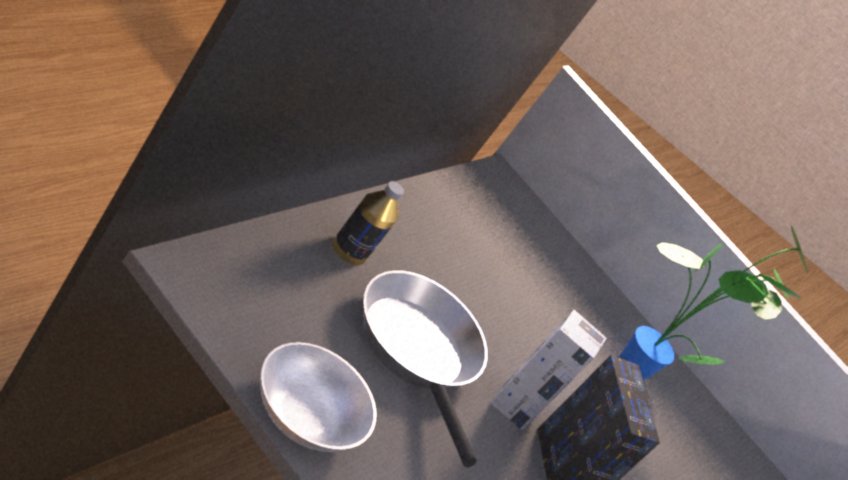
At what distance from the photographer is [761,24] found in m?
5.115

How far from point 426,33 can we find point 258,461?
1.287m

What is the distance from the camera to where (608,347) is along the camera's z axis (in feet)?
8.310

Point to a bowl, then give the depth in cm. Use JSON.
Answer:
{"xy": [316, 398], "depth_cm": 200.5}

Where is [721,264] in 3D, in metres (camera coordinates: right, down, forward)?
(0.576, 0.047, 2.551)

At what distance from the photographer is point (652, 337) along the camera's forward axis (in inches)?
97.86

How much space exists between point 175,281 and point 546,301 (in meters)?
0.798

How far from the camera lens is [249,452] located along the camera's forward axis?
10.141ft

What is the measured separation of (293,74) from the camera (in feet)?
6.633

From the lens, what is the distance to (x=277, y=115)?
2095mm

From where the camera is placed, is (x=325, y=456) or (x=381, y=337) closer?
(x=325, y=456)

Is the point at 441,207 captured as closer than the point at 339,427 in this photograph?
No

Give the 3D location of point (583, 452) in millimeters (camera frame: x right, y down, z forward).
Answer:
(255, 340, 2107)

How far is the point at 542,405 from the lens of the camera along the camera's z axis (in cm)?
218.5

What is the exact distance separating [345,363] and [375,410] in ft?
0.295

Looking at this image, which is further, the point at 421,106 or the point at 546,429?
the point at 421,106

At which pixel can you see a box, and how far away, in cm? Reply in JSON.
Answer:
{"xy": [548, 370], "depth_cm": 215.3}

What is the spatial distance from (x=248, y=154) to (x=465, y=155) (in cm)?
78.9

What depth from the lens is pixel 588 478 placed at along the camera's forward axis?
2088mm
